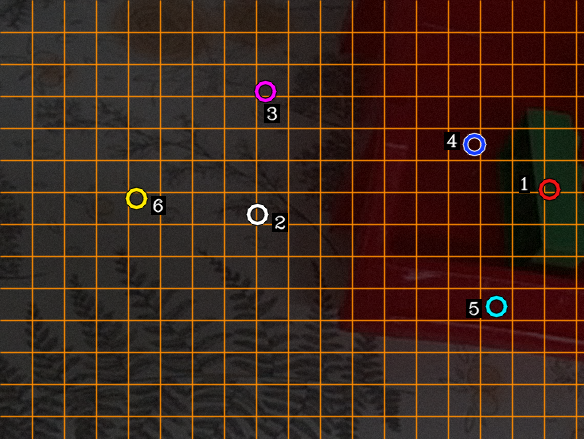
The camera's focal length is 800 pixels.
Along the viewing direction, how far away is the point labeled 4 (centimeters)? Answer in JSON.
{"estimate_cm": 34.9}
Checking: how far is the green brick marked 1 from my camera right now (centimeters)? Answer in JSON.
{"estimate_cm": 30.4}
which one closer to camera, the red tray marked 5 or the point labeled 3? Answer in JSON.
{"estimate": "red tray marked 5"}
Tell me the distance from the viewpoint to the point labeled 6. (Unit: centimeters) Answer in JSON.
{"estimate_cm": 30.8}
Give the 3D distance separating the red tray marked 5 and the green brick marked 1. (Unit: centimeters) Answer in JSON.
{"estimate_cm": 6.1}
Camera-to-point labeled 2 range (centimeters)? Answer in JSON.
{"estimate_cm": 31.4}
